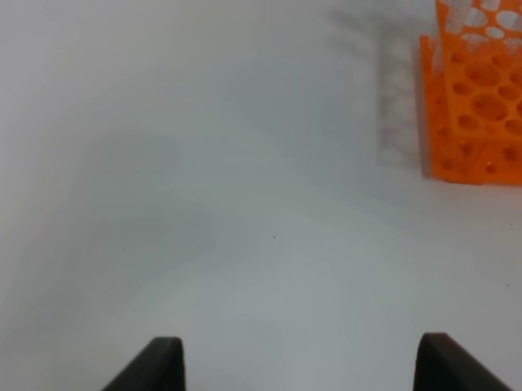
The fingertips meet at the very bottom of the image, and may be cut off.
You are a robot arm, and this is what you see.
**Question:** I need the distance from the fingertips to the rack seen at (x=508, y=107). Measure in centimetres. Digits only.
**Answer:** 38.3

